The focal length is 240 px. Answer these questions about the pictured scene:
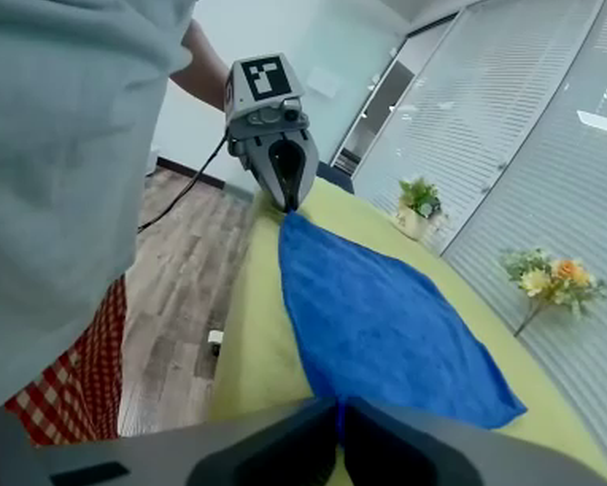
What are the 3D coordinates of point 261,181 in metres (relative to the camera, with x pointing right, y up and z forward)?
(-0.054, 0.079, 0.311)

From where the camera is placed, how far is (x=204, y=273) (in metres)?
1.301

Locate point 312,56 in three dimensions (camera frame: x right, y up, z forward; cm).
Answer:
(3.1, 172.2, 198.3)

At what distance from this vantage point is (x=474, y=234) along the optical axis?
64.5 cm

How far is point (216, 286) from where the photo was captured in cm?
125.6

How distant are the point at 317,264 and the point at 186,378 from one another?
824mm

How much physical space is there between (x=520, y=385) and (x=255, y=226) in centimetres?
43.0

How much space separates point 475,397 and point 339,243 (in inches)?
9.76

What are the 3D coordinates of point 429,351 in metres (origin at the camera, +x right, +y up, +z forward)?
(0.123, -0.106, 0.199)

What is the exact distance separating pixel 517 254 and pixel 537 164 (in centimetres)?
32.2

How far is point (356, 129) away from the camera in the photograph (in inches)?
90.77

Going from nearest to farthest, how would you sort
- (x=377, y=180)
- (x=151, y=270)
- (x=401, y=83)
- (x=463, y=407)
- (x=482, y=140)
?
(x=463, y=407)
(x=482, y=140)
(x=151, y=270)
(x=377, y=180)
(x=401, y=83)

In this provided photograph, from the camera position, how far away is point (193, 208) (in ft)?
6.163

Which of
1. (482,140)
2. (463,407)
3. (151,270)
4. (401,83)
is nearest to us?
(463,407)

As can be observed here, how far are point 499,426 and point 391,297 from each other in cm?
17.9

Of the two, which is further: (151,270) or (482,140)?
(151,270)

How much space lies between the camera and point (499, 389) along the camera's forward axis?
0.594 ft

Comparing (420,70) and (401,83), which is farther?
(401,83)

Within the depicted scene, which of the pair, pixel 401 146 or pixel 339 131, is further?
pixel 339 131

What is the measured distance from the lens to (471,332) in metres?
0.280

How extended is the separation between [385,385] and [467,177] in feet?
2.847

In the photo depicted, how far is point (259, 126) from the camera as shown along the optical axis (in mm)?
306

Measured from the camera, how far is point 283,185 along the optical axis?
312 millimetres
